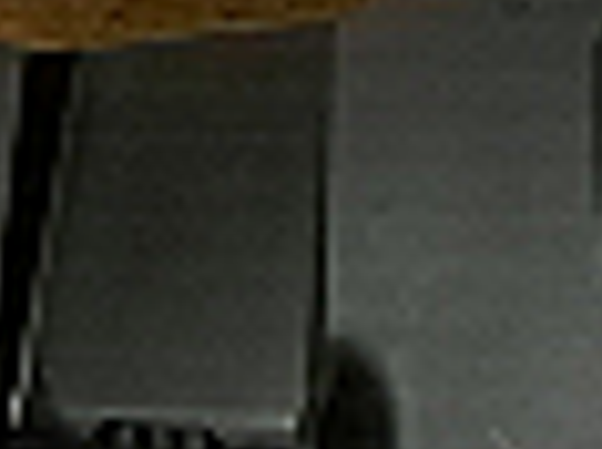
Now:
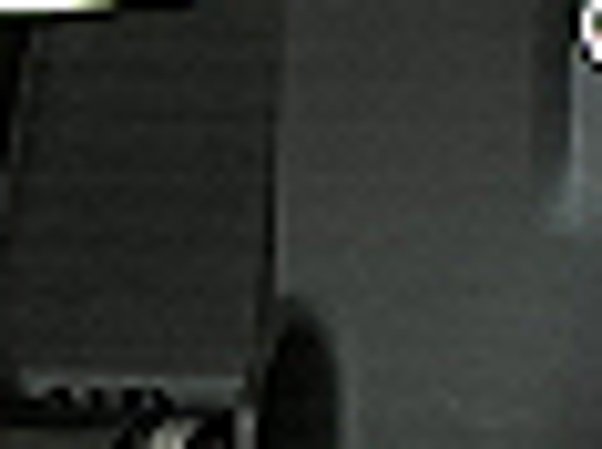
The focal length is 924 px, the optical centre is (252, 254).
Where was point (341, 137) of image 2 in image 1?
[395, 176]
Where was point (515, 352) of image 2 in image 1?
[574, 396]
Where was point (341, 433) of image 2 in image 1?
out of view
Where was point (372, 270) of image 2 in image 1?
[427, 311]
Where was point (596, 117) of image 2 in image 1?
out of view
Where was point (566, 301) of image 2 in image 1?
out of view
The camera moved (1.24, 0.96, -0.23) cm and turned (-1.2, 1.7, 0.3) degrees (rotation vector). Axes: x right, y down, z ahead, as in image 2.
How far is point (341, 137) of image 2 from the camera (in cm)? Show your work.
Match in image 1: (395, 176)
Lens distortion: small
With the camera's turn undone = (395, 176) rotated by (1.2, -1.7, -0.3) degrees = (367, 156)
Parallax in x = 367 - 341 = 26 px
Pixels from centre = 367 - 252 = 115 px
Depth = (focal length * move right - pixels from centre * move ahead) / parallax = (924 * 1.24 - 115 * (-0.23)) / 26 = (1145.76 - (-26.45)) / 26 = 1172.21 / 26 = 45.1 cm
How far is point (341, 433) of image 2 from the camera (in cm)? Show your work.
Match in image 1: out of view, so can't triangulate
Estimated depth ~ 42.0 cm
